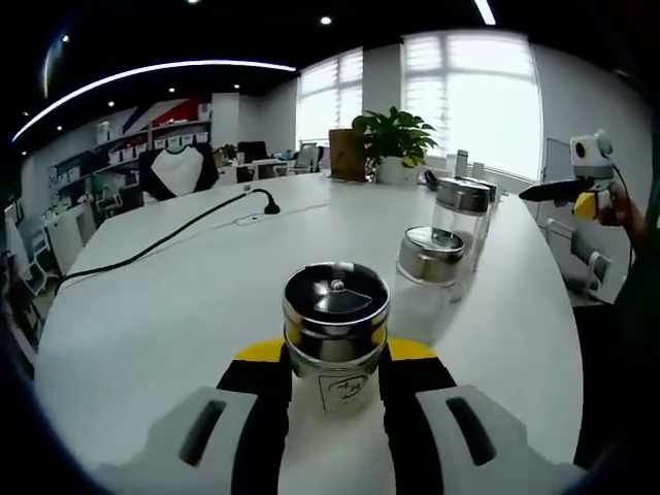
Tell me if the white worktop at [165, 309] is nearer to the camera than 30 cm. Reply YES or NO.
YES
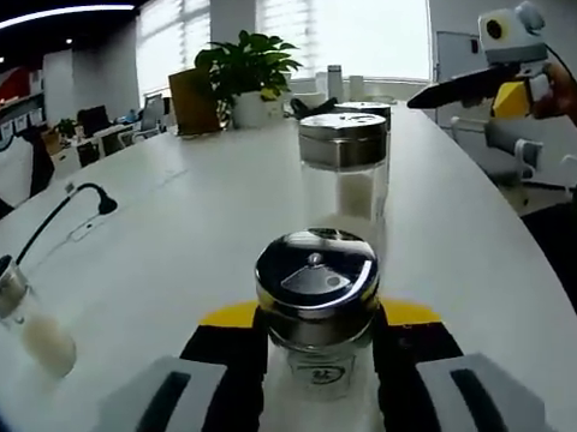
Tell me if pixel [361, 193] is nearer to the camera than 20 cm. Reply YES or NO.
YES
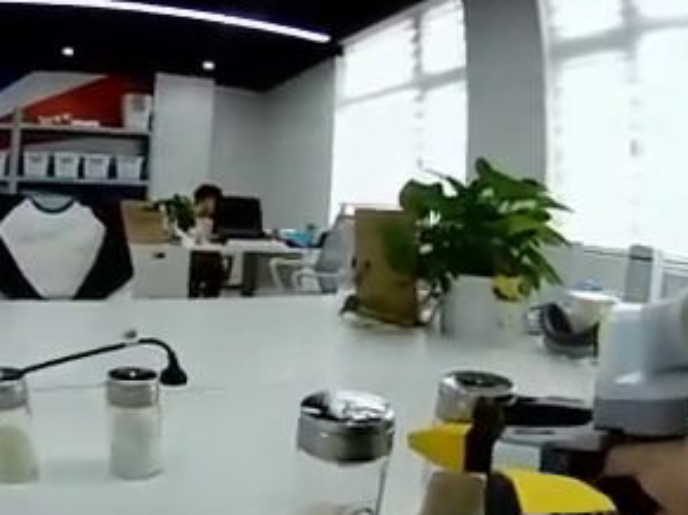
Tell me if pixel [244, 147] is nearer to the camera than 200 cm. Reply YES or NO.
NO
